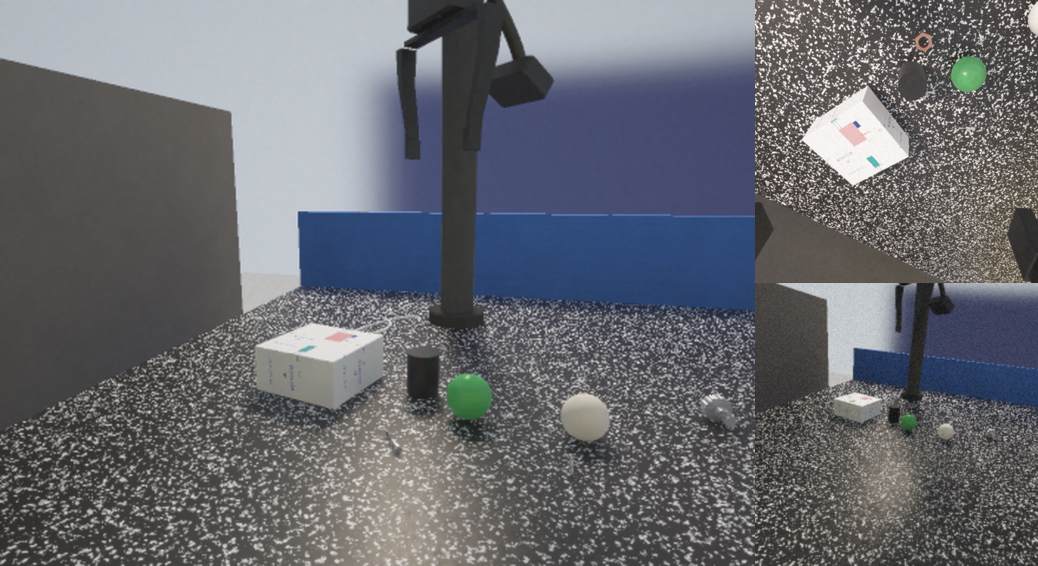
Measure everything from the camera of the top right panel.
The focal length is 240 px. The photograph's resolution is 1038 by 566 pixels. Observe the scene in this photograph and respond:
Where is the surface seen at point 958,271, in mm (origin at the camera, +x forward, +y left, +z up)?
(606, -163, -338)

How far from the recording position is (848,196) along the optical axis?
45.5 cm

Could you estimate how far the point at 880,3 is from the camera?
0.272m

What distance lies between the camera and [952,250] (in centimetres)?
55.1

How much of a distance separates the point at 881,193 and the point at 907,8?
309mm

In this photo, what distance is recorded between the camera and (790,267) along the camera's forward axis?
562 mm

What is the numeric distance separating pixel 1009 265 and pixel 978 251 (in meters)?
0.113

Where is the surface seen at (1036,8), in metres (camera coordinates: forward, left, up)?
(0.243, -0.150, 0.142)

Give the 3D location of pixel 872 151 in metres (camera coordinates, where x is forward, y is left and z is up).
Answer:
(0.329, 0.032, -0.014)

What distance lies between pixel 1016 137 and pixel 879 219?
12.13 inches

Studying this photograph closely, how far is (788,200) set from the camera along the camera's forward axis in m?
0.468

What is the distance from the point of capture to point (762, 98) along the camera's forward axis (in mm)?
348

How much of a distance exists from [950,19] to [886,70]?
10.0 cm

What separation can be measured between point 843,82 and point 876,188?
204 millimetres

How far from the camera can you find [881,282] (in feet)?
2.253

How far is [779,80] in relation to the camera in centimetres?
33.1

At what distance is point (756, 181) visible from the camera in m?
0.441
